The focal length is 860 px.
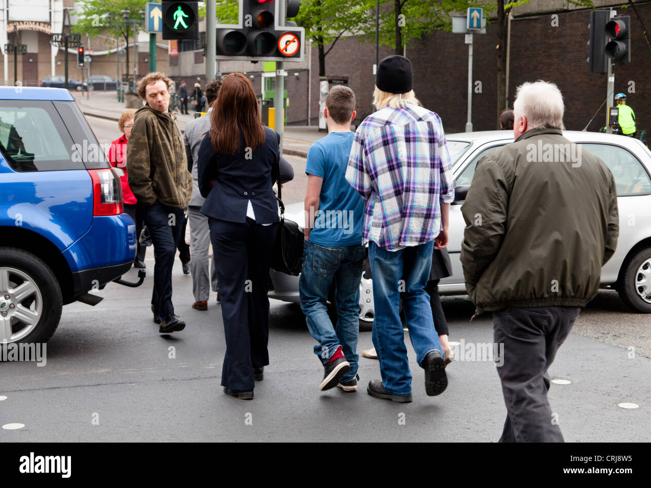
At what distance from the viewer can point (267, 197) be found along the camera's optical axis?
17.5ft

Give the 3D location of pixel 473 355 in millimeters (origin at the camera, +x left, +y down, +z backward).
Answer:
(-1107, 830, -6398)

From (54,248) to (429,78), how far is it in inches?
1164

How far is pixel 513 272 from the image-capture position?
3.58m

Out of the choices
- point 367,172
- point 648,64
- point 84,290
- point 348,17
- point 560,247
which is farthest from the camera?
point 348,17

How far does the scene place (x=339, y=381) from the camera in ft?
17.0

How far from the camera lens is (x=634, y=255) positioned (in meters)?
7.78

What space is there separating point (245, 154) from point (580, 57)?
23.1m

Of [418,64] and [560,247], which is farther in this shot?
[418,64]

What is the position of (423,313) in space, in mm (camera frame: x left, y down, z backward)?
(-596, 423, -5230)

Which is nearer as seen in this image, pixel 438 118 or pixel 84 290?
pixel 438 118

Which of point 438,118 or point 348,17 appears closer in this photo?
point 438,118

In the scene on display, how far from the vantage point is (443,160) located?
16.8ft

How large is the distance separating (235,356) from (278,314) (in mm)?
2465

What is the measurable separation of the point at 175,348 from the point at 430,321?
2183 mm

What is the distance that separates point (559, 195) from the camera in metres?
3.54

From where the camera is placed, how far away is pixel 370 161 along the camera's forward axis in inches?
198

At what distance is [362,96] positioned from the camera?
128ft

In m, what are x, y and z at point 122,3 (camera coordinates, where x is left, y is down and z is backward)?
(14.35, -17.04, -60.57)

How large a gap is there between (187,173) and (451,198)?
282 cm

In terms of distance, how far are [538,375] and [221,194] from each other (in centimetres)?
242

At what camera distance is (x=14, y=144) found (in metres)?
6.00

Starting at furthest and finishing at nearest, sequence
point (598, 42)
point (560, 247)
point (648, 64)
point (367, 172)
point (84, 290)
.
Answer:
point (648, 64), point (598, 42), point (84, 290), point (367, 172), point (560, 247)
